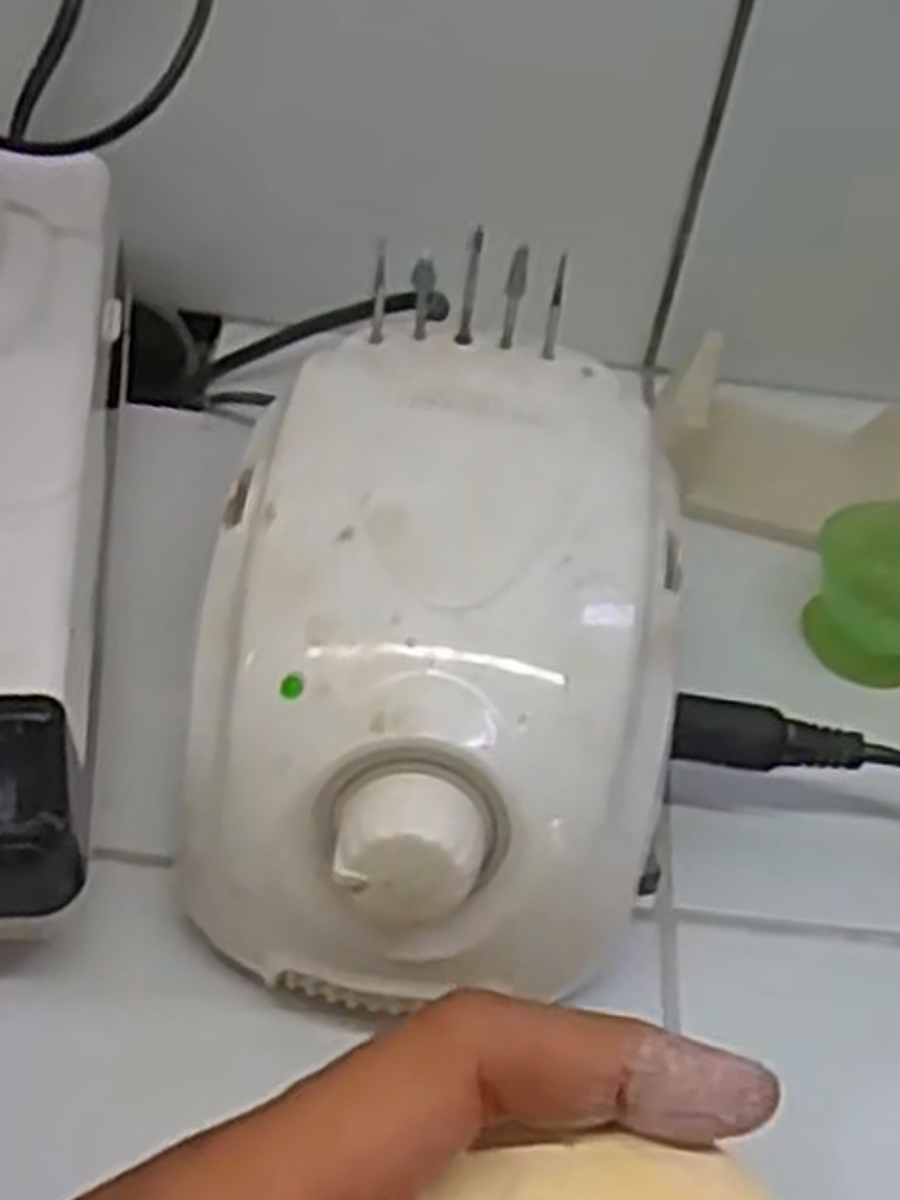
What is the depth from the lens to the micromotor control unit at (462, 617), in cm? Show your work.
Opposite edges: (482, 230), (402, 1009)
Physical size across the view ~ 17.6 cm
Apparent size = sqrt((482 - 402)**2 + (1009 - 230)**2) = 783 px
Focal length ~ 1420 px
Depth = focal length * physical size / apparent size = 1420 * 17.6 / 783 = 31.9 cm
